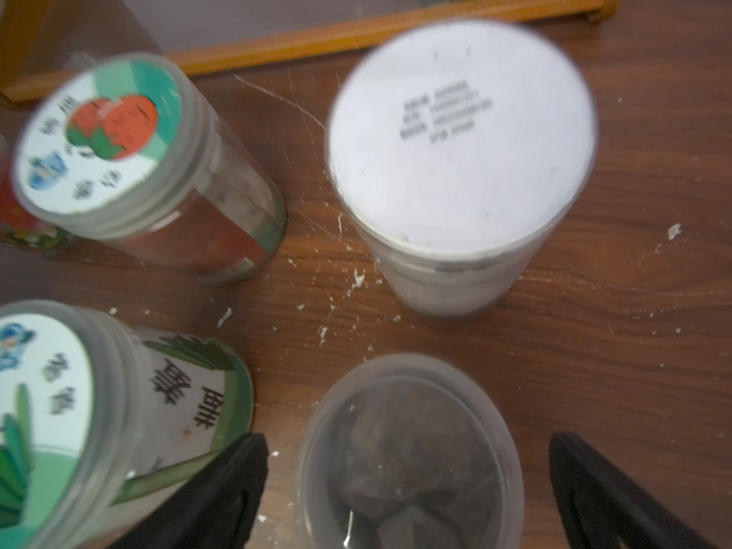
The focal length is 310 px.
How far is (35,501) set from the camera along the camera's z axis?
106 mm

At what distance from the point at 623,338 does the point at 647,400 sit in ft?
0.100

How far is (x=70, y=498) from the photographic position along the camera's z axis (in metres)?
0.106

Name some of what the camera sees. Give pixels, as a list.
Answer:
- small cup (398, 395)

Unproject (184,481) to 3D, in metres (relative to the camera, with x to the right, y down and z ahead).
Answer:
(-0.076, 0.081, 0.136)

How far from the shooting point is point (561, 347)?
0.164m

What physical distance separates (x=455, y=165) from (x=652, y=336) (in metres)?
0.155

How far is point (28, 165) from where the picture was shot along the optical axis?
0.154 metres

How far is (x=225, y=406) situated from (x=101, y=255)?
0.570ft

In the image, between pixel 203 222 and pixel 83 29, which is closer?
pixel 203 222

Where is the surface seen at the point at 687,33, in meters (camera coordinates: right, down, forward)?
(0.241, -0.169, 0.210)

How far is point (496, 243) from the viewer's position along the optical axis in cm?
8.8

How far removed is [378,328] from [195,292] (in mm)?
131

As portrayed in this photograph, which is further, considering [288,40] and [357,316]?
[288,40]

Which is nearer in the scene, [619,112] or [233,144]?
[233,144]

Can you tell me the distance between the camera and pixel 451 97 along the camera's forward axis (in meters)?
0.107

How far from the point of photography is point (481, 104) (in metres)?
0.103

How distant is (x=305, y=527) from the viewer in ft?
0.364
